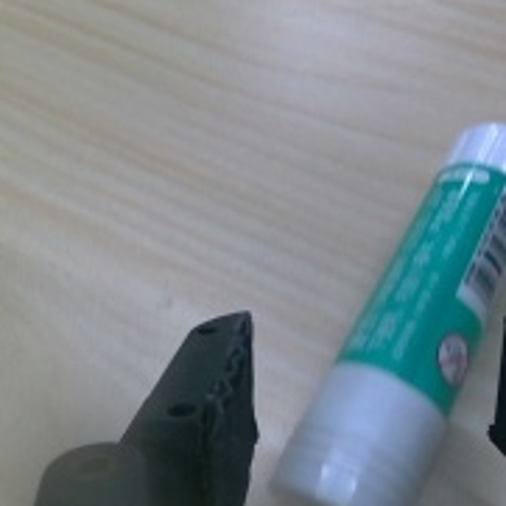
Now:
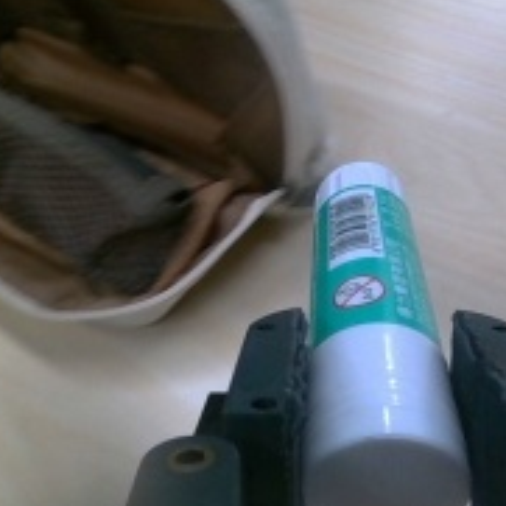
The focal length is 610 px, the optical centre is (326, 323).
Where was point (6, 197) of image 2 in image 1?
out of view
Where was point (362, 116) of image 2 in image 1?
[14, 308]
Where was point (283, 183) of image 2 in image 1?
out of view
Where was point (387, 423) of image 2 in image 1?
moved
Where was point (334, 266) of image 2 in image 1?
moved
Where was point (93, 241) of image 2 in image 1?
out of view
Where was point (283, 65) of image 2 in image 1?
out of view
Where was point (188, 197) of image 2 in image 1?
out of view
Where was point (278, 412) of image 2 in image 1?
on the gripper
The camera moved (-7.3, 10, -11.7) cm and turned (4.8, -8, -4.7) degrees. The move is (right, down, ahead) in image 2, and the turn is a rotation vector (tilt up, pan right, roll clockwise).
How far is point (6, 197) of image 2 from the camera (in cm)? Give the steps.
In image 1: out of view, so can't triangulate
Estimated depth ≈ 23.8 cm
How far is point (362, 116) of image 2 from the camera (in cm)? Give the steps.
In image 1: (14, 308)
Lens distortion: small
Without the rotation = (14, 308) rotated by (-4.8, 8, 4.7) degrees = (115, 338)
Shift in x = 115 - 362 = -247 px
Pixels from centre = 115 - 326 = -211 px
Depth = (focal length · move right - pixels from centre · move ahead) / shift = (610 · (-7.3) - (-211) · (-11.7)) / (-247) = (-4453 - 2468.7) / (-247) = -6921.7 / (-247) = 28.0 cm
